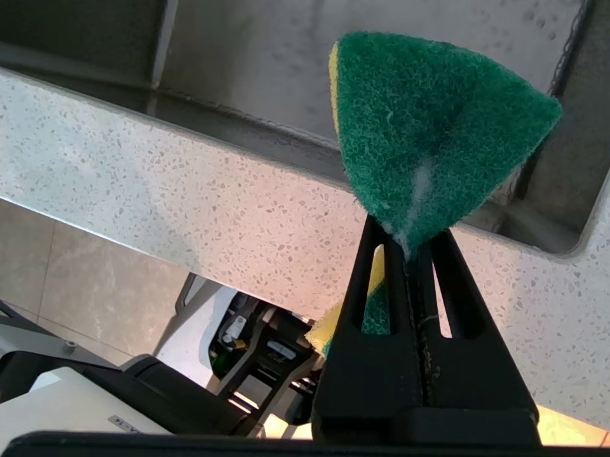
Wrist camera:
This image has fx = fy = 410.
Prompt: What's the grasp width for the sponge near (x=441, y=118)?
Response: 44mm

